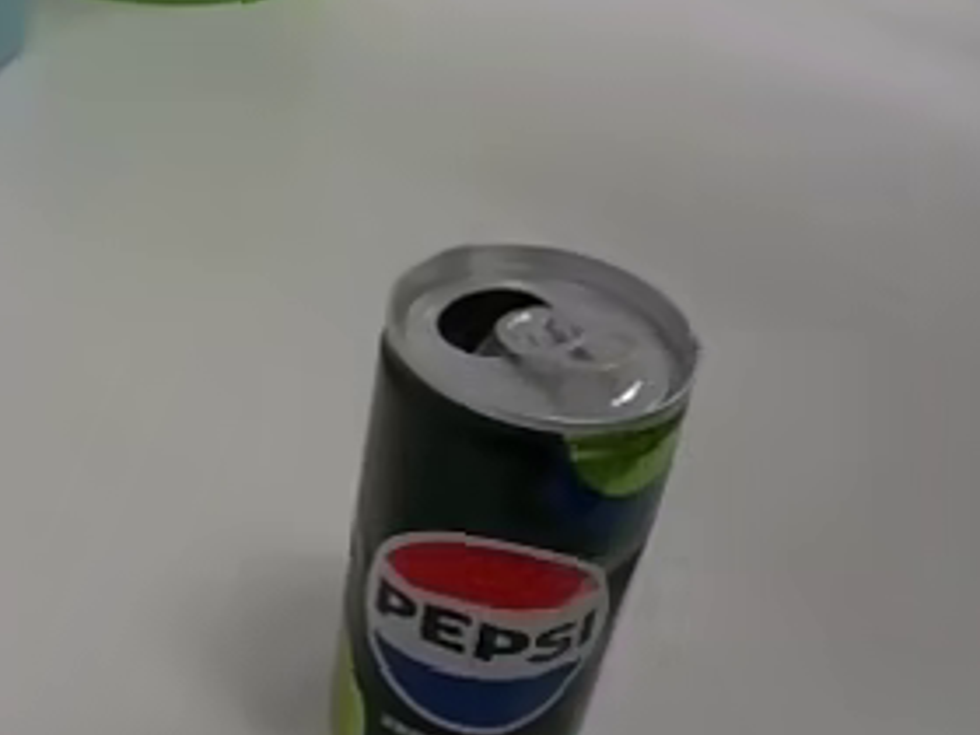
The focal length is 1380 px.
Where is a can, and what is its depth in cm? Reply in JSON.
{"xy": [516, 453], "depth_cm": 21.4}
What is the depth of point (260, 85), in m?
0.512
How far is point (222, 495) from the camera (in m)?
0.341
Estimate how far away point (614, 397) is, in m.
0.220
